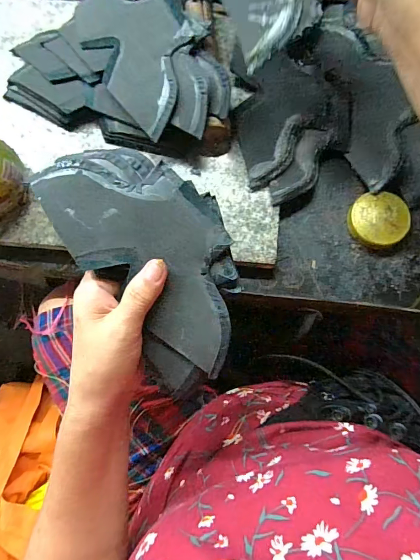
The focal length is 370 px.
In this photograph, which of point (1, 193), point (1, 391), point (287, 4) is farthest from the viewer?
point (1, 391)

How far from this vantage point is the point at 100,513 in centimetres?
29.3

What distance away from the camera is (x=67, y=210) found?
0.835 ft

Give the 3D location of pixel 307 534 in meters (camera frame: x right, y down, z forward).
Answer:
(0.061, 0.159, 0.232)

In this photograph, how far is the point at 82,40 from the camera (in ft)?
1.150

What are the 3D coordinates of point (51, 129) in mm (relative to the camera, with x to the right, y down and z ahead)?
(-161, -152, 369)

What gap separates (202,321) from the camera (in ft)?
0.864

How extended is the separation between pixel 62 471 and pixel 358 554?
0.204 metres

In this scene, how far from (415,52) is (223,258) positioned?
19.6 centimetres

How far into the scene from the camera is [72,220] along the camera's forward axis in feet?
0.836

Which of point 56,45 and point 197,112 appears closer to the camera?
point 197,112

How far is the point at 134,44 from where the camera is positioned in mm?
339

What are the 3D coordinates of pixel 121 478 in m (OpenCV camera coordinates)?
(-0.075, 0.166, 0.308)

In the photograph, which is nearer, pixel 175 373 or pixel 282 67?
pixel 175 373

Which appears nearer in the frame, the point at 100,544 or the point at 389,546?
the point at 389,546

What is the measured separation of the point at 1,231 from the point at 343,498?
364 millimetres

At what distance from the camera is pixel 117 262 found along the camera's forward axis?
0.260m

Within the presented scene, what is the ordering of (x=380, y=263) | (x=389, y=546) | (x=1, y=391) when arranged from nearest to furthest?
(x=389, y=546)
(x=380, y=263)
(x=1, y=391)

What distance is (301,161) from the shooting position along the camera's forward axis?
355mm

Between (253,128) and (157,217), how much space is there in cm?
16.8

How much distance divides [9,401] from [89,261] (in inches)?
15.23

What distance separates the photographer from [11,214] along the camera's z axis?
349 mm

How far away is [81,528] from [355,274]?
1.040 feet
